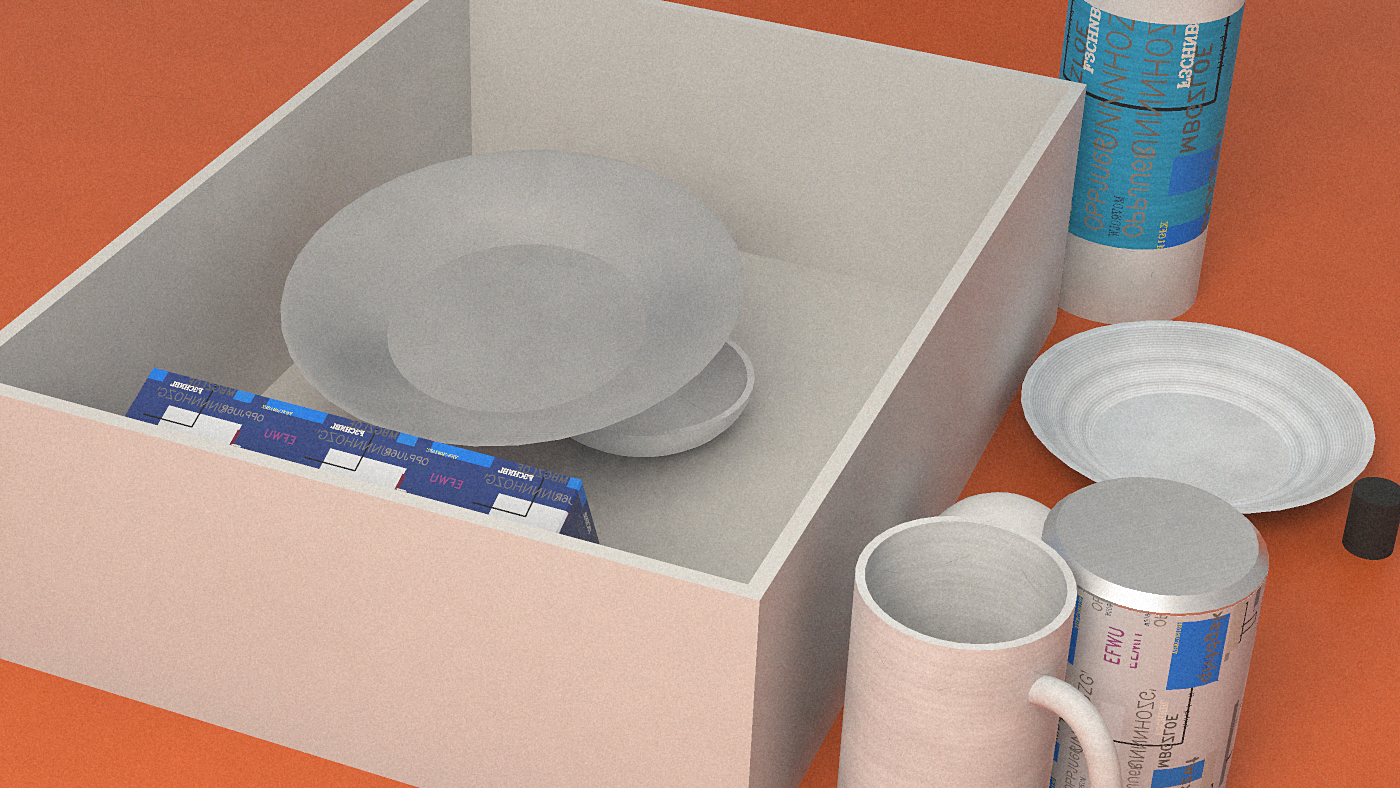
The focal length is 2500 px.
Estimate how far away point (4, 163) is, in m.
1.24
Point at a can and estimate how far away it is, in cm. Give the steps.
Location: (1158, 626)
Edge pixels: (1072, 632), (1255, 632)
Size in pixels = 1255 − 1072 = 183 px
Real size ≈ 6.0 cm
Depth = focal length × real size / size in pixels = 2500 × 6.0 / 183 = 82.0 cm
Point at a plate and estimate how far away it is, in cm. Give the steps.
Location: (512, 297)
Edge pixels: (282, 328), (742, 267)
Size in pixels = √((742 − 282)² + (328 − 267)²) = 464 px
Real size ≈ 18.2 cm
Depth = focal length × real size / size in pixels = 2500 × 18.2 / 464 = 98.1 cm
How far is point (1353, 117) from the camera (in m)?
1.33
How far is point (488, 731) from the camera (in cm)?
84.1
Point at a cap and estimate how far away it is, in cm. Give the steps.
Location: (1372, 518)
Edge pixels: (1364, 558), (1382, 478)
Size in pixels = √((1382 − 1364)² + (558 − 478)²) = 82 px
Real size ≈ 3.3 cm
Depth = focal length × real size / size in pixels = 2500 × 3.3 / 82 = 100.6 cm
